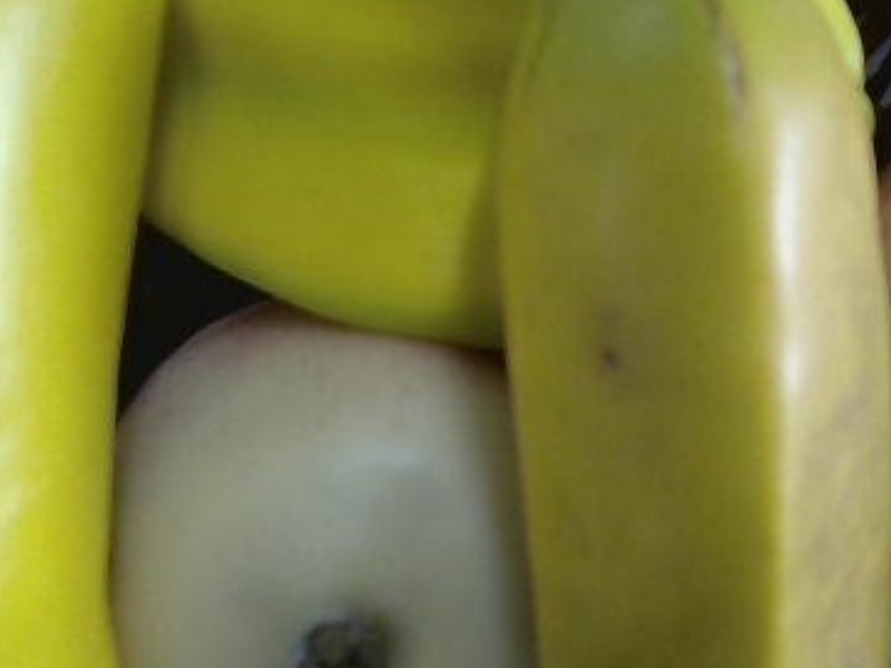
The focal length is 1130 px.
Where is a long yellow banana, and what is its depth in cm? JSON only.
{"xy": [690, 232], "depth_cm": 10.1}
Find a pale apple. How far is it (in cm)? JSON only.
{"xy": [320, 590], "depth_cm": 12.8}
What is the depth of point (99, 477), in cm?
12.0
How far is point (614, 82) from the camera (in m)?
0.104
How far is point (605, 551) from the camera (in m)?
0.111
